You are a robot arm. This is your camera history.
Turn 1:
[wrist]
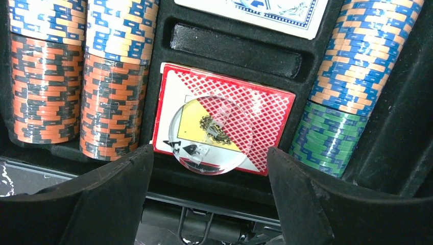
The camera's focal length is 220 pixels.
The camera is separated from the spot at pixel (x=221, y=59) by 160mm.
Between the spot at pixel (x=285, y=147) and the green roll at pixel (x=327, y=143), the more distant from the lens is the spot at pixel (x=285, y=147).
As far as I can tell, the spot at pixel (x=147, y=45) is 136mm from the camera.
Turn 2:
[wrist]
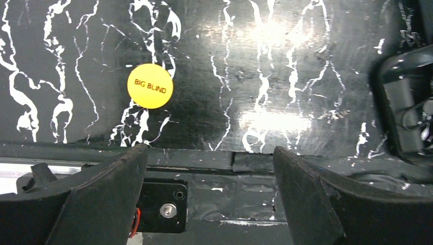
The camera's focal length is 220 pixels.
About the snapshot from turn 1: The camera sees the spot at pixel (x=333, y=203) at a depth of 69mm.
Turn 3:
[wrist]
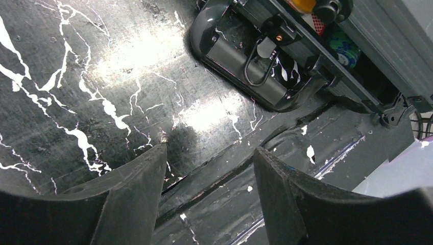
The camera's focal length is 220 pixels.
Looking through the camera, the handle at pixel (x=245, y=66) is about 201mm away.
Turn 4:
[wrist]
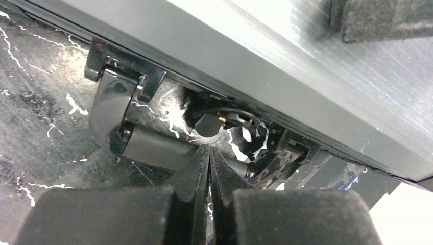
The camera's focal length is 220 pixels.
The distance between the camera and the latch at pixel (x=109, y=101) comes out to 117mm.
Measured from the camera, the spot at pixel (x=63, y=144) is 141mm away.
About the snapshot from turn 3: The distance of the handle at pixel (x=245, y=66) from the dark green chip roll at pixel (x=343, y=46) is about 105mm.
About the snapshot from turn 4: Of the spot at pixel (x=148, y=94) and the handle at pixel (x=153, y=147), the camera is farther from the handle at pixel (x=153, y=147).
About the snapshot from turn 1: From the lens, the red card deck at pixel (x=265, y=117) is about 154mm away.
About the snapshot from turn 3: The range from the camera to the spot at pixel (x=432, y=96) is 187mm.
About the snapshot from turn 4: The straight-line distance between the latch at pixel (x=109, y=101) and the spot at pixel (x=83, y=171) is 62mm.
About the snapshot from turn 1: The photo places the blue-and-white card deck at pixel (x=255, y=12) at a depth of 135mm.
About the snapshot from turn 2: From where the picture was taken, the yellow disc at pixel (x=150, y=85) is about 236mm away.
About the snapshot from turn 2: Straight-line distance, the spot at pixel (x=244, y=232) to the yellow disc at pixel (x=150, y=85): 219mm.
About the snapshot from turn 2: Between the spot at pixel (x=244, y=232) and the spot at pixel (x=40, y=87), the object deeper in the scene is the spot at pixel (x=244, y=232).
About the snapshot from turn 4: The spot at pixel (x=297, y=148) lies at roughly 159mm from the camera.
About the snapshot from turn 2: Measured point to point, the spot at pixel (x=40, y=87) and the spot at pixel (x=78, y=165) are 97mm apart.
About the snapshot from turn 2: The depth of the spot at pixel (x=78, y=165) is 264mm.
